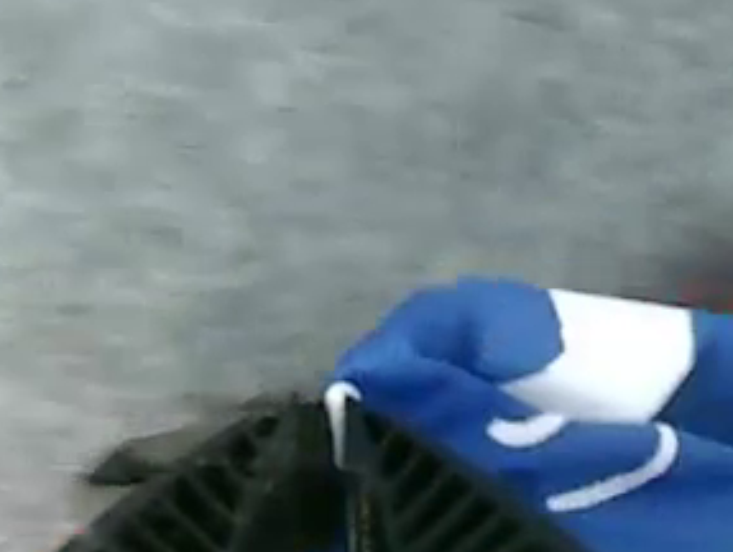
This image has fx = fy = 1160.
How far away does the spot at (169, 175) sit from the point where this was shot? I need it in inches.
The distance between the lens and the spot at (169, 175) is 6.5 inches.
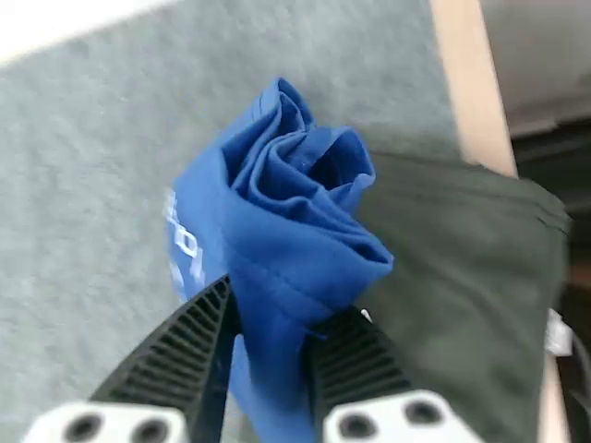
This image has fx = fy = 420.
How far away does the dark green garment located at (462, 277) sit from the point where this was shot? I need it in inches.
The distance between the lens and the dark green garment located at (462, 277) is 8.3 inches.
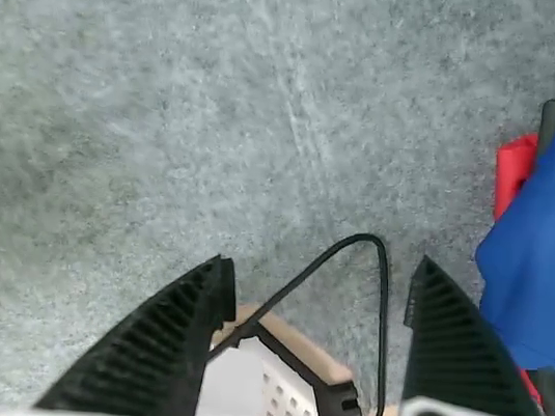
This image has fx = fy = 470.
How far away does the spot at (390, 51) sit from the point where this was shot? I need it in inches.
The distance between the lens and the spot at (390, 51) is 7.9 inches.
